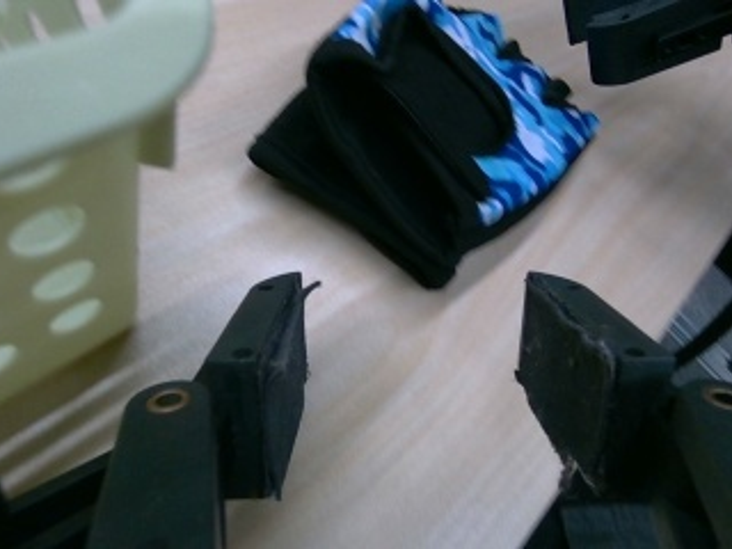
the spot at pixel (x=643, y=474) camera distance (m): 0.073
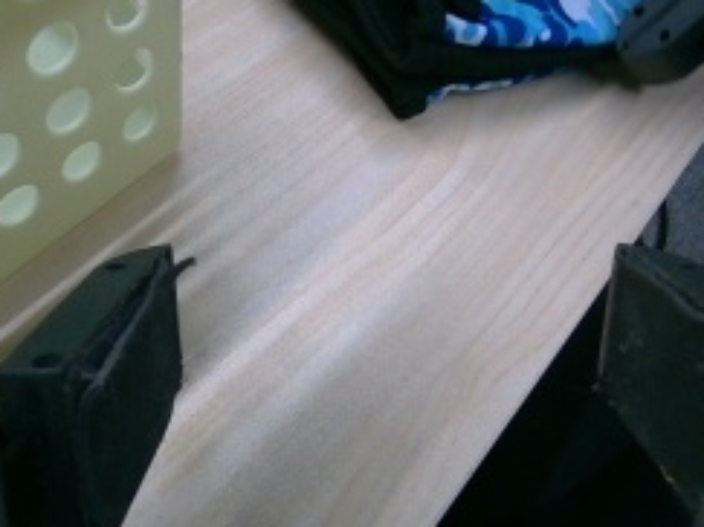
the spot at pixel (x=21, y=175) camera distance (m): 0.112
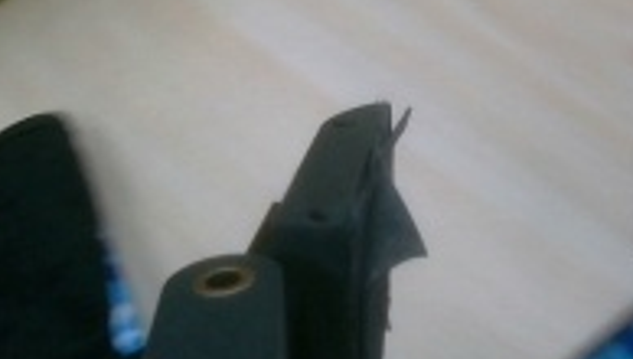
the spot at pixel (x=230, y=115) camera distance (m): 0.216
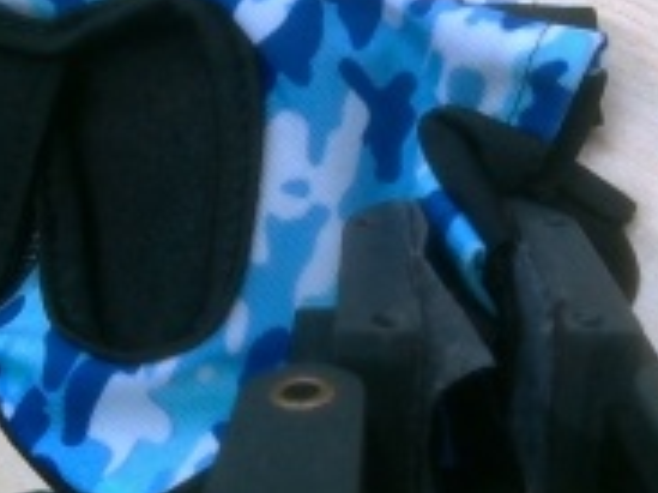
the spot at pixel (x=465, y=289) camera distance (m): 0.086
